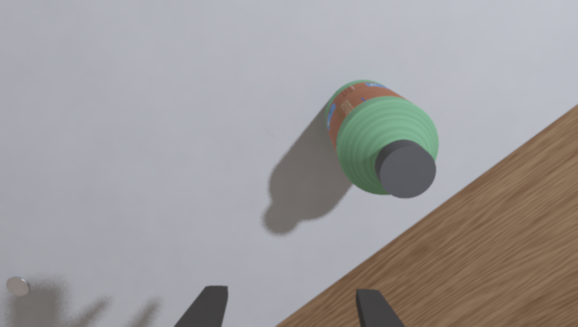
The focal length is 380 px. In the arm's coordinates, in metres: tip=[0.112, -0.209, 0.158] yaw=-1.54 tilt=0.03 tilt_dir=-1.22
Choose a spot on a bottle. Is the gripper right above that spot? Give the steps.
Bottle: at (382, 139)
Going straight down, the gripper lands at: (288, 109)
Error right in the image ~ 0.053 m
Error up in the image ~ 0.006 m (measured in the arm's xy plane; from this camera angle, the point appears below the landing spot)
Image right, in the arm's axes = (cos(yaw), sin(yaw)) = (cos(-1.54), sin(-1.54)) = (0.031, -1.000)
Image up, in the arm's axes = (-sin(yaw), cos(yaw)) = (1.000, 0.031)
Move = error right * image right + error up * image up = 0.053 * (0.031, -1.000) + 0.006 * (1.000, 0.031) = (0.008, -0.053) m
New position = tip + move = (0.112, -0.209) + (0.008, -0.053) = (0.120, -0.262) m
Distance to move = sqrt(0.008**2 + (-0.053)**2) = 0.054 m
Lined up (within 0.02 m)? 0.054 >= 0.02, so no
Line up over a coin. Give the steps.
Coin: at (18, 286)
Going straight down, the gripper lands at: (288, 109)
Error right in the image ~ -0.272 m
Error up in the image ~ -0.184 m
Image right, in the arm's axes = (cos(yaw), sin(yaw)) = (cos(-1.54), sin(-1.54)) = (0.031, -1.000)
Image up, in the arm's axes = (-sin(yaw), cos(yaw)) = (1.000, 0.031)
Move = error right * image right + error up * image up = -0.272 * (0.031, -1.000) + (-0.184) * (1.000, 0.031) = (-0.192, 0.266) m
New position = tip + move = (0.112, -0.209) + (-0.192, 0.266) = (-0.080, 0.057) m
Distance to move = sqrt((-0.192)**2 + 0.266**2) = 0.328 m
Lined up already (within 0.02 m)? 0.328 >= 0.02, so no
